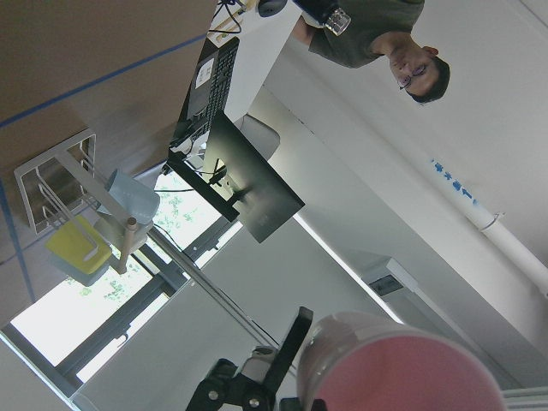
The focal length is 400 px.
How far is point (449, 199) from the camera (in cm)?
247.2
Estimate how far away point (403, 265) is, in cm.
256.5
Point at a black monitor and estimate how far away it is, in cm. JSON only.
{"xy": [242, 186], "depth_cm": 113.8}
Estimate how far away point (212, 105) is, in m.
1.285
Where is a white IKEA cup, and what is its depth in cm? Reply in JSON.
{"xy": [364, 361], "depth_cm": 23.5}
